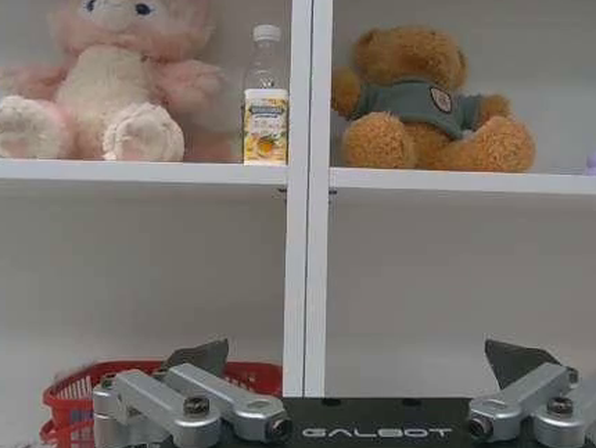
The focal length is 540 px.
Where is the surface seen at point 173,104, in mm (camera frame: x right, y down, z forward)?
(-141, -137, 634)

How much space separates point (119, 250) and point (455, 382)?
19.20 inches

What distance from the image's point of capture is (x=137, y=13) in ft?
2.073

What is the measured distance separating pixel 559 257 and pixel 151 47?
0.595m

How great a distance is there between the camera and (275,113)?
1.758 ft

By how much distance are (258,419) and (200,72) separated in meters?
0.558

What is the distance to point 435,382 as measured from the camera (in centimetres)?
73.6

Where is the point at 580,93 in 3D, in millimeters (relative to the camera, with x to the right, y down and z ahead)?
(399, -185, 743)

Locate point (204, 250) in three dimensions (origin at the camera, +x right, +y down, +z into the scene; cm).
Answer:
(-12.4, 3.5, 73.8)

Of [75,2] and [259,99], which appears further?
[75,2]

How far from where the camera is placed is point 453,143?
594 mm

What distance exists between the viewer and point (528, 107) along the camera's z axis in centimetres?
74.3

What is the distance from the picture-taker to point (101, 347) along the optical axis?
73.5 centimetres

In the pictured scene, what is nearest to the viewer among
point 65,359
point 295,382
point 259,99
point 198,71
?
point 295,382

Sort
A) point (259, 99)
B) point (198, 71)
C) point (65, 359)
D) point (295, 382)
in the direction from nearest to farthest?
point (295, 382) < point (259, 99) < point (198, 71) < point (65, 359)

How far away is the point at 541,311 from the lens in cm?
73.4

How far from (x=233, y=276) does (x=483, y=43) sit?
0.472 meters

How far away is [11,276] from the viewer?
0.739 metres

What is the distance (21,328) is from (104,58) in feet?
1.222

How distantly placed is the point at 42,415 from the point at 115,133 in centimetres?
42.6

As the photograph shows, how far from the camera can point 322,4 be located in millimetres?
508

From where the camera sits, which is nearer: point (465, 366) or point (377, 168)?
point (377, 168)

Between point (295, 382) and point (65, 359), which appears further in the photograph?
point (65, 359)
